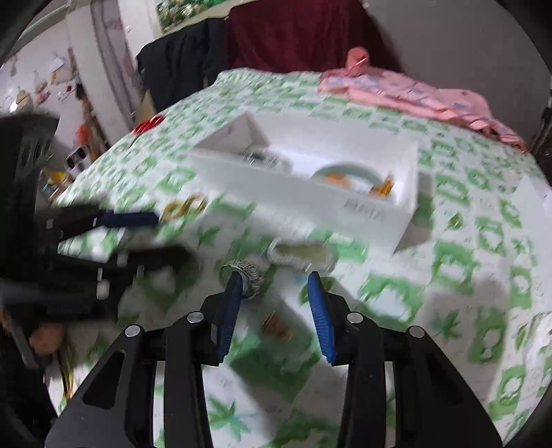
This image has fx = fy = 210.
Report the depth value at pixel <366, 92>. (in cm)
29.8 centimeters
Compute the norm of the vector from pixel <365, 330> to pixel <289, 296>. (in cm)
5.9 centimeters
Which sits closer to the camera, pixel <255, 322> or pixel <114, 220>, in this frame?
Pixel <255, 322>
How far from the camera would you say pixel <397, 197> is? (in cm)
16.1 centimeters
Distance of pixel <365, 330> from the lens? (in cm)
7.0 centimeters
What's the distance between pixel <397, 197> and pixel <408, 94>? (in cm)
32.4 centimeters
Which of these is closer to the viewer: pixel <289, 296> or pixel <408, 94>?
Pixel <289, 296>
